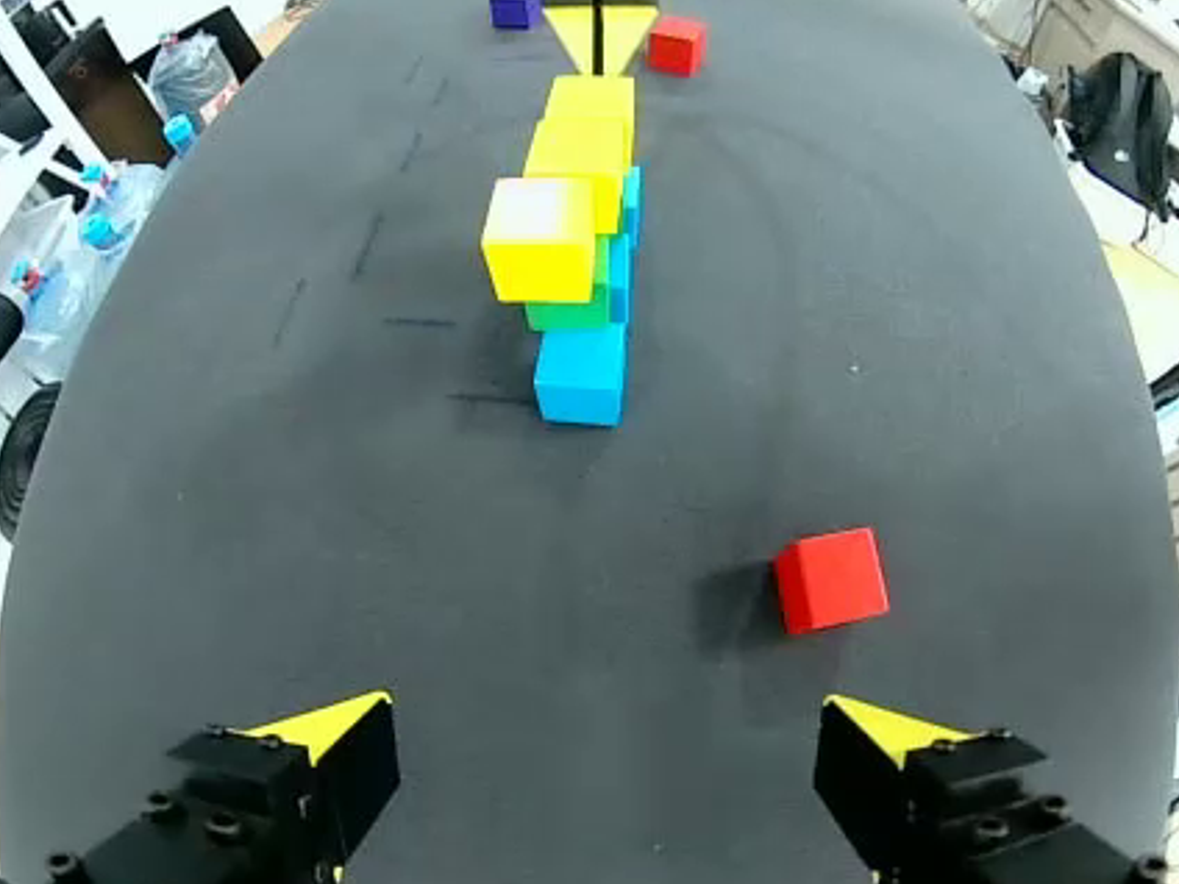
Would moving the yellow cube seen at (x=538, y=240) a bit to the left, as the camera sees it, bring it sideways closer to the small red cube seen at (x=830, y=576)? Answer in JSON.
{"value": "no"}
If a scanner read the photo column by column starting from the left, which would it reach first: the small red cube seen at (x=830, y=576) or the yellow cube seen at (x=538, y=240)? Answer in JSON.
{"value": "the yellow cube"}
